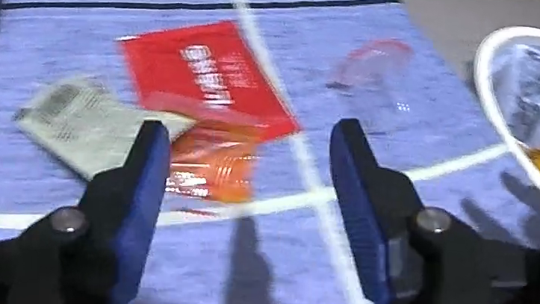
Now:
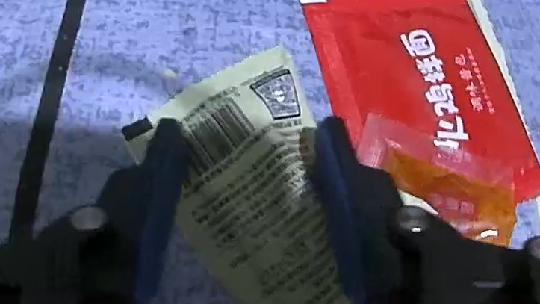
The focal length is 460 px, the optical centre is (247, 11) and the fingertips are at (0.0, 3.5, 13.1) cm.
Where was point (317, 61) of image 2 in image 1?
[128, 70]
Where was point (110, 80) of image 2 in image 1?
[5, 91]
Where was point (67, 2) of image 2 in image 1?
out of view
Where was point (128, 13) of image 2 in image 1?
[14, 56]
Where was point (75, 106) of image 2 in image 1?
out of view
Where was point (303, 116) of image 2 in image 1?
[114, 96]
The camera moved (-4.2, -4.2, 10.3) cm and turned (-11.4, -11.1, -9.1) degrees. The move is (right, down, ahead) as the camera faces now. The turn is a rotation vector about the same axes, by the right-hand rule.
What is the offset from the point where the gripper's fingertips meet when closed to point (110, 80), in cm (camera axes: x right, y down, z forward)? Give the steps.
Same point in image 1: (5, 91)
Lens distortion: noticeable, but triangulation still works here
Corrected for the turn = (5, 91) rotated by (11.4, 11.1, 9.1) degrees = (109, -33)
Shift in y = -33 - 80 = -113 px
Pixels from centre = -33 - 11 = -44 px
Depth = (focal length * move down - pixels from centre * move ahead) / shift = (460 * (-4.2) - (-44) * 10.3) / (-113) = (-1932 - (-453.2)) / (-113) = -1478.8 / (-113) = 13.1 cm
Right of the camera = (x - centre x) * depth / focal length = (110 - 247) * 13.1 / 460 = -3.9 cm
Down from the camera = (y - centre y) * depth / focal length = (80 - 11) * 13.1 / 460 = 2.0 cm
From the fingertips = (right, down, depth) - fingertips = (-3.9, 2.0, 13.1) - (0.0, 3.5, 13.1) = (-3.9, -1.5, 0.0) cm
Would closing now pinch that exact spot? maybe
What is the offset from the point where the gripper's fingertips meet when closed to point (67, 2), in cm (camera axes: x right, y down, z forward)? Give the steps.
Same point in image 1: out of view, so can't triangulate
Depth: about 15.3 cm
Right of the camera: about -6.3 cm
Down from the camera: about -0.3 cm
From the fingertips = (right, down, depth) - fingertips = (-6.3, -0.3, 15.3) - (0.0, 3.5, 13.1) = (-6.3, -3.8, 2.2) cm
Would closing now pinch that exact spot? no
